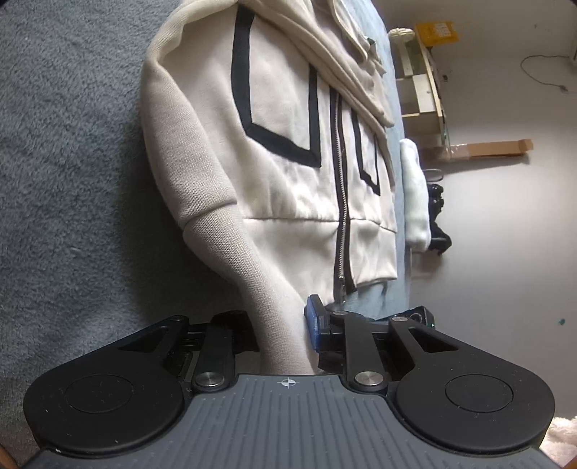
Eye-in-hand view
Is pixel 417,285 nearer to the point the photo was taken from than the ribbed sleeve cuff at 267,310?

no

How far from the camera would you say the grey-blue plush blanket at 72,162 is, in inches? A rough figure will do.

roughly 3 inches

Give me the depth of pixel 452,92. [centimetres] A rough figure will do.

roughly 154 centimetres

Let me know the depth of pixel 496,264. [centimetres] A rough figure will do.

roughly 142 centimetres

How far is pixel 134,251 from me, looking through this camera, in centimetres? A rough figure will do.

roughly 11 centimetres

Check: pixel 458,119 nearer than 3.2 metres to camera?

yes

